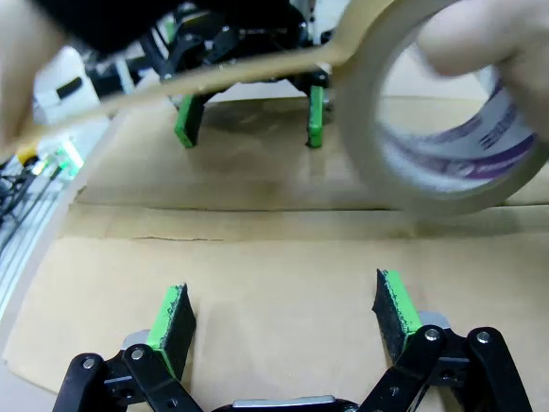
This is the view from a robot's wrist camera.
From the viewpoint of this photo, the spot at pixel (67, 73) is 49.7 cm away.
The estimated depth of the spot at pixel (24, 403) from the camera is 20.8 cm.
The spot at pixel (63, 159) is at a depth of 57.8 cm.
